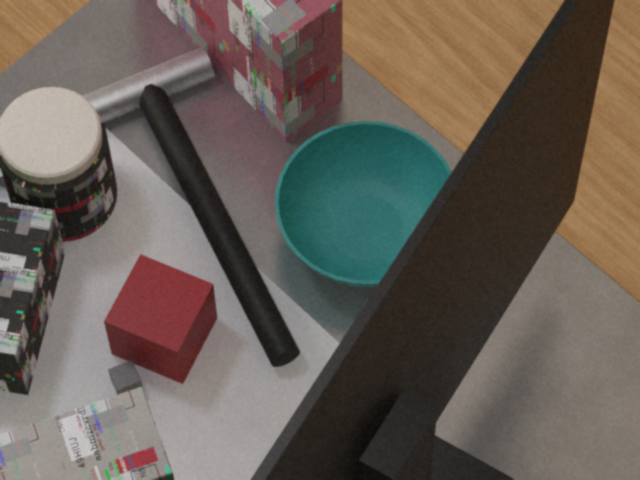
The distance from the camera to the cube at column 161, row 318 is 1.66 meters.
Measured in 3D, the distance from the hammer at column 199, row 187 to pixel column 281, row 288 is 0.10 meters.
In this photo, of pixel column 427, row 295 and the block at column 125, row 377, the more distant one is the block at column 125, row 377.
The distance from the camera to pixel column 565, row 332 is 1.72 meters.
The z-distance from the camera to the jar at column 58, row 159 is 1.67 meters.
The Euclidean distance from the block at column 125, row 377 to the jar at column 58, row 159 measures 0.17 meters.
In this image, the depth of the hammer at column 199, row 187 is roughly 1.75 meters.
